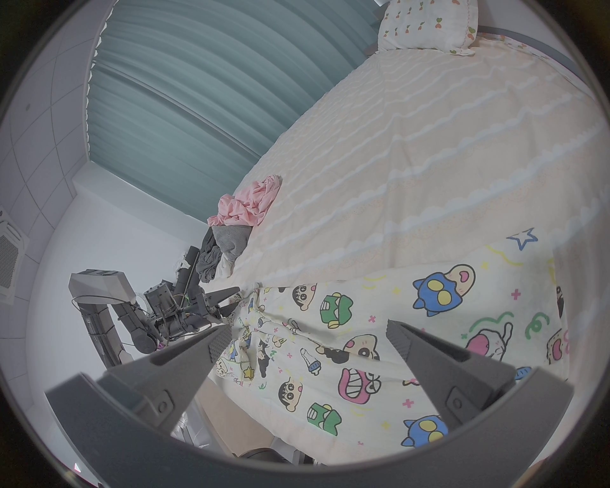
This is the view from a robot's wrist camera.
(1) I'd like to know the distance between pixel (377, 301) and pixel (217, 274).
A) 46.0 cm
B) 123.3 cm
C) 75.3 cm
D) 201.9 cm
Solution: C
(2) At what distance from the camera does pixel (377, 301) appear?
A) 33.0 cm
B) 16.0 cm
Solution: B
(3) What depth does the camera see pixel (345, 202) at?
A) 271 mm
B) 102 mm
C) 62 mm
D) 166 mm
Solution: A
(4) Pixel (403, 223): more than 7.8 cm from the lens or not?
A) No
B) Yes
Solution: B
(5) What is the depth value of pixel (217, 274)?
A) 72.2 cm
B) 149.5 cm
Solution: A
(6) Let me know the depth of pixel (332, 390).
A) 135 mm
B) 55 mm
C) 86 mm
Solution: A
